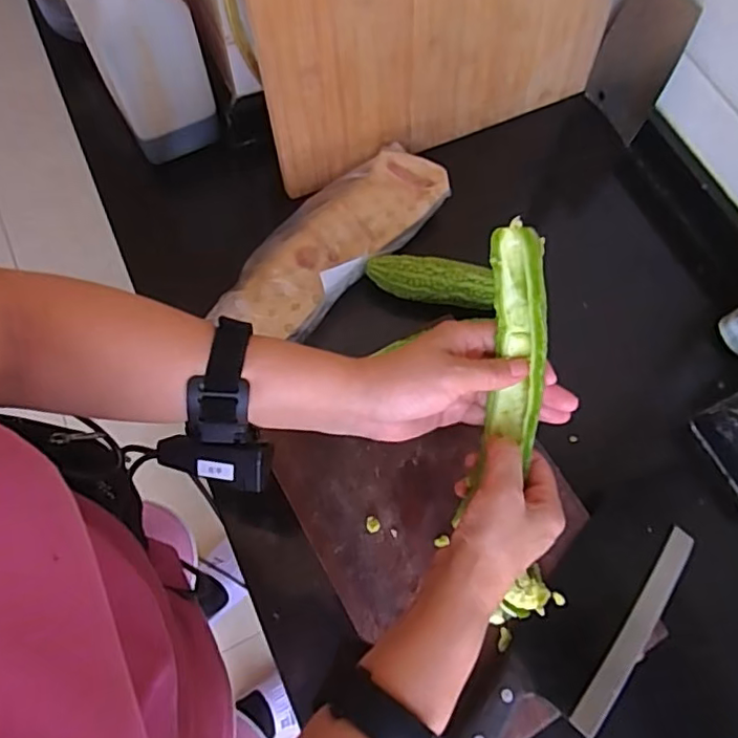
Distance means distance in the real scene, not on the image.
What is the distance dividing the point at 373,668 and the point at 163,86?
20.60 inches

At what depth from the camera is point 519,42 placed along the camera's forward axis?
24.50 inches

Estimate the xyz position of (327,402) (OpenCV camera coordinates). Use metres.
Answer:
(-0.025, 0.019, 0.371)

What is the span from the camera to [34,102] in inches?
64.09

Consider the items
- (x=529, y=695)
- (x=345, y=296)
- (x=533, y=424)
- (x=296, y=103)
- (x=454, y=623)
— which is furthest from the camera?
(x=345, y=296)

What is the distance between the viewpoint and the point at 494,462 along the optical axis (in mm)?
386

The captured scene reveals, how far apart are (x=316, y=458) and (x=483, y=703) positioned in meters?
0.223

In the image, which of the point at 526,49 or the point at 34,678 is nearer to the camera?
the point at 34,678

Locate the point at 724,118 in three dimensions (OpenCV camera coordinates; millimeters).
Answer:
(356, -251, 599)

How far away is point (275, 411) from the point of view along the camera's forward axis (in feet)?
1.230

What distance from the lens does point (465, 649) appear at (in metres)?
0.340

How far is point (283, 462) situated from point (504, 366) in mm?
225

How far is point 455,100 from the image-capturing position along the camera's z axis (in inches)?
25.34

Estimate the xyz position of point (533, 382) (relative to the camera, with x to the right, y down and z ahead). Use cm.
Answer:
(10.5, 0.8, 39.0)

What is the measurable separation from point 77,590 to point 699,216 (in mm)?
678

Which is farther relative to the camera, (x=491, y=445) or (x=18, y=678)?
(x=491, y=445)

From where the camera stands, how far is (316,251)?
596 millimetres

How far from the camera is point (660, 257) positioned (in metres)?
0.711

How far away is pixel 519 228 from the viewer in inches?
14.72

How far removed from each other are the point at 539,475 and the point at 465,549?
8.6 centimetres

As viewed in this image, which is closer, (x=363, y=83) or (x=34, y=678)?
(x=34, y=678)

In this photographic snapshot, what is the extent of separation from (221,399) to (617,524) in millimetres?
547

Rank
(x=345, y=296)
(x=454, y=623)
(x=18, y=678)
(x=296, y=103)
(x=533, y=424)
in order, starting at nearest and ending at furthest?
(x=18, y=678) → (x=454, y=623) → (x=533, y=424) → (x=296, y=103) → (x=345, y=296)
